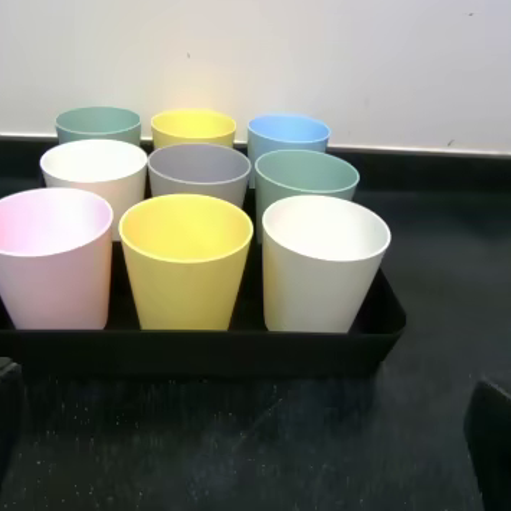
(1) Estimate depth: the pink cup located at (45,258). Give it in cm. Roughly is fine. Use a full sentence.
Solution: Along the camera's viewing axis, the pink cup located at (45,258) is 24 centimeters out.
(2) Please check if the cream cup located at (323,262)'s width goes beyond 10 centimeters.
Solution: no
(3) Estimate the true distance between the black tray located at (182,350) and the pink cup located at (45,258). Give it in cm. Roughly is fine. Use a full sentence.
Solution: From the black tray located at (182,350) to the pink cup located at (45,258) it is 9 centimeters.
